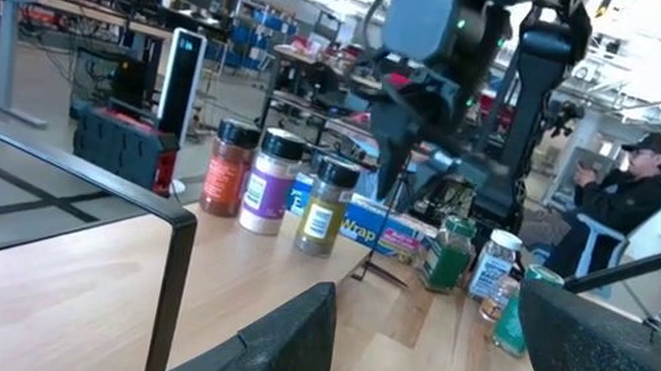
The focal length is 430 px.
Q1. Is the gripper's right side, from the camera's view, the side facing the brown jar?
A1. No

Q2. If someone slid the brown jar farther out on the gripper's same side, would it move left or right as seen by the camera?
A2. Left

